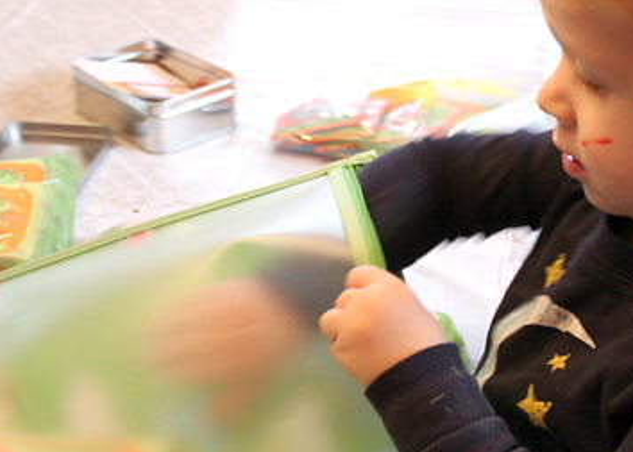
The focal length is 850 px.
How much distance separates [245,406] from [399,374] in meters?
0.10

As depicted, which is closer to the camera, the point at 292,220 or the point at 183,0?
the point at 292,220

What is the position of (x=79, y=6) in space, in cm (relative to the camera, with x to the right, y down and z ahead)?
(-32, -29, 114)

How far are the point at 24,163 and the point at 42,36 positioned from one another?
0.36 m

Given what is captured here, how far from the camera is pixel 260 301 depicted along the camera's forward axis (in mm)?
477

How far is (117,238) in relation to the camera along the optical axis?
0.50m

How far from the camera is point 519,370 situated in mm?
479

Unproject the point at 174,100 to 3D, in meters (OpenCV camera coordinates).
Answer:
(-0.14, -0.12, 0.84)

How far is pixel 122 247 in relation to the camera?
499 millimetres

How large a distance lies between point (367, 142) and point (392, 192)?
31cm

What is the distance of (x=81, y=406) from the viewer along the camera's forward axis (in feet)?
1.53

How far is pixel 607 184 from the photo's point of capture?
390mm

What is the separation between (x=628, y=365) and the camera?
0.41 m

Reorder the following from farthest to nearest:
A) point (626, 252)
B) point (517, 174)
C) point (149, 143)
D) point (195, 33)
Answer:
point (195, 33), point (149, 143), point (517, 174), point (626, 252)

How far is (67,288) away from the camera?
1.61 feet

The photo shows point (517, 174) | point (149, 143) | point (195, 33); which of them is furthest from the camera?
point (195, 33)

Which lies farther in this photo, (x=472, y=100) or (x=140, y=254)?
(x=472, y=100)

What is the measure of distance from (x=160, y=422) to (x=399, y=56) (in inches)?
27.2

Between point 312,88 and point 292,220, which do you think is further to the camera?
point 312,88

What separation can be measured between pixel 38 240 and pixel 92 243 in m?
0.21

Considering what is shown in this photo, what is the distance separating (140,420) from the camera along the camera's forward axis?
18.2 inches

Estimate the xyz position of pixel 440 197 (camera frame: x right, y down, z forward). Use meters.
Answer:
(0.08, -0.02, 0.56)

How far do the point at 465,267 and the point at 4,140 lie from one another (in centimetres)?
48
